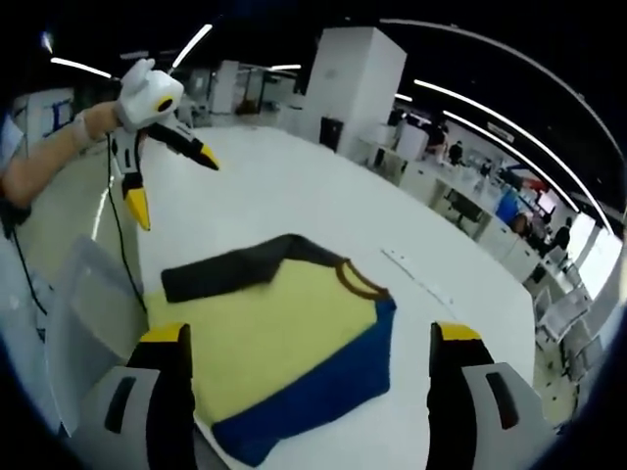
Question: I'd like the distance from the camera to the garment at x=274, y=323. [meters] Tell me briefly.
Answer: Roughly 0.33 m.

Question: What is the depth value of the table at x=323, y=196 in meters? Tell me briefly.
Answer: About 0.76 m from the camera.

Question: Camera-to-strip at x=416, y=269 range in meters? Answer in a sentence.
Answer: It's 0.53 m away.

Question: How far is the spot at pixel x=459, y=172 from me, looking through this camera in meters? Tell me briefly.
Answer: About 1.76 m.

